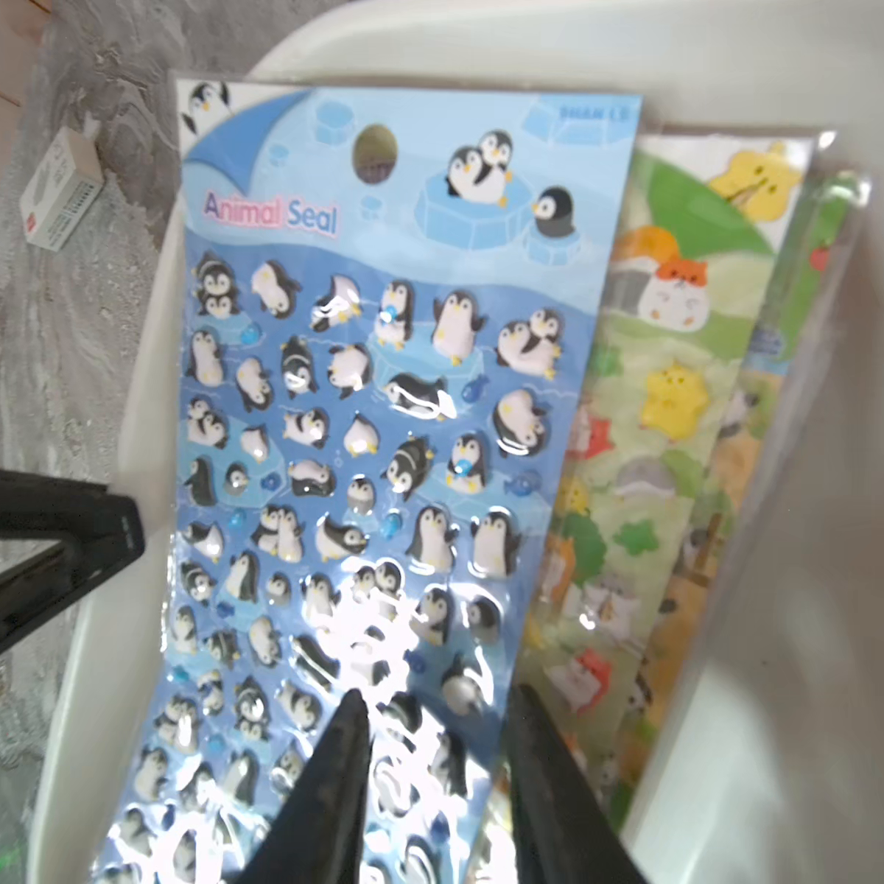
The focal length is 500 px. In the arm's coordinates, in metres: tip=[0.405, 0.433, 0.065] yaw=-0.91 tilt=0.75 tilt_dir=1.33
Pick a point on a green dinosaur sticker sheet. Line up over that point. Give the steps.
Green dinosaur sticker sheet: at (714, 188)
Going straight down, the gripper lands at: (456, 715)
Offset right in the image: about 0.048 m
Offset up in the image: about 0.085 m
Image right, in the arm's axes = (cos(yaw), sin(yaw)) = (cos(-0.91), sin(-0.91)) = (0.614, -0.790)
Image up, in the arm's axes = (-sin(yaw), cos(yaw)) = (0.790, 0.614)
Move = offset right * image right + offset up * image up = 0.048 * (0.614, -0.790) + 0.085 * (0.790, 0.614) = (0.097, 0.014) m
New position = tip + move = (0.405, 0.433) + (0.097, 0.014) = (0.502, 0.447) m
Length of the move = sqrt(0.097^2 + 0.014^2) = 0.098 m
Lined up to begin with (within 0.02 m)? 0.098 >= 0.02, so no
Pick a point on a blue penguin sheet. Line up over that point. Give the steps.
Blue penguin sheet: at (399, 222)
Going straight down, the gripper lands at: (456, 715)
Offset right in the image: about -0.006 m
Offset up in the image: about 0.090 m
Image right, in the arm's axes = (cos(yaw), sin(yaw)) = (cos(-0.91), sin(-0.91)) = (0.614, -0.790)
Image up, in the arm's axes = (-sin(yaw), cos(yaw)) = (0.790, 0.614)
Move = offset right * image right + offset up * image up = -0.006 * (0.614, -0.790) + 0.090 * (0.790, 0.614) = (0.067, 0.060) m
New position = tip + move = (0.405, 0.433) + (0.067, 0.060) = (0.472, 0.493) m
Length of the move = sqrt(0.067^2 + 0.060^2) = 0.090 m
Lined up to begin with (within 0.02 m)? 0.090 >= 0.02, so no
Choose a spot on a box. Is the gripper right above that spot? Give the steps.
Box: at (65, 182)
Going straight down, the gripper lands at: (456, 715)
Offset right in the image: about -0.247 m
Offset up in the image: about 0.189 m
Image right, in the arm's axes = (cos(yaw), sin(yaw)) = (cos(-0.91), sin(-0.91)) = (0.614, -0.790)
Image up, in the arm's axes = (-sin(yaw), cos(yaw)) = (0.790, 0.614)
Move = offset right * image right + offset up * image up = -0.247 * (0.614, -0.790) + 0.189 * (0.790, 0.614) = (-0.002, 0.311) m
New position = tip + move = (0.405, 0.433) + (-0.002, 0.311) = (0.403, 0.744) m
Length of the move = sqrt((-0.002)^2 + 0.311^2) = 0.311 m
Lined up (within 0.02 m)? 0.311 >= 0.02, so no
